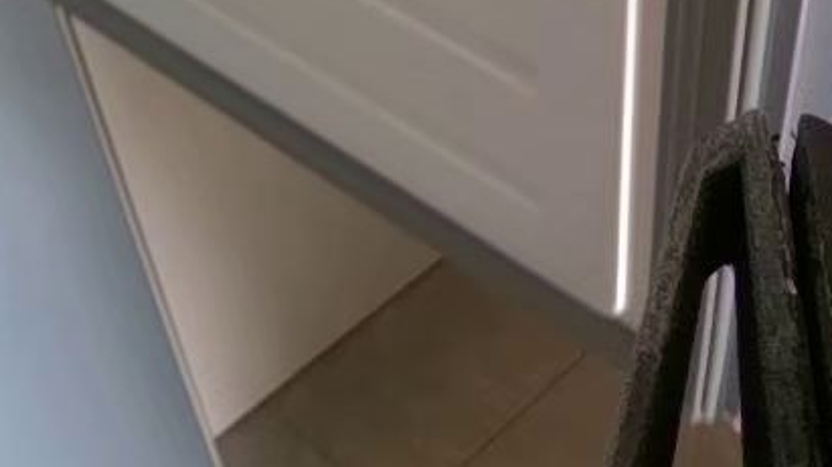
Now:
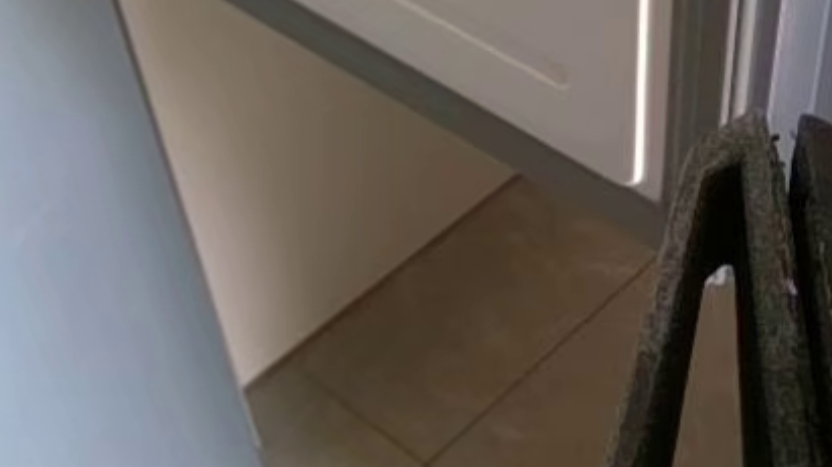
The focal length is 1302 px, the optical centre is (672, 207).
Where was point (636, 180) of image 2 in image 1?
[619, 310]
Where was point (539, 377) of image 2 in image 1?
[524, 425]
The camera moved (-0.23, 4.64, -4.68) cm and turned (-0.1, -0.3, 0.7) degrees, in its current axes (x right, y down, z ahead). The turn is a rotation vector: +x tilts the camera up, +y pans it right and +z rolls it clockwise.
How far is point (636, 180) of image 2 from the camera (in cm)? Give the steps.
Same point in image 1: (619, 310)
Lens distortion: small
Without the rotation = (619, 310) rotated by (0.1, 0.3, -0.7) degrees = (627, 308)
Shift in y = 308 - 180 = 128 px
Pixels from centre = 308 - 207 = 101 px
Depth = (focal length * move down - pixels from centre * move ahead) / shift = (1302 * 4.64 - 101 * (-4.68)) / 128 = (6041.28 - (-472.68)) / 128 = 6513.96 / 128 = 50.9 cm
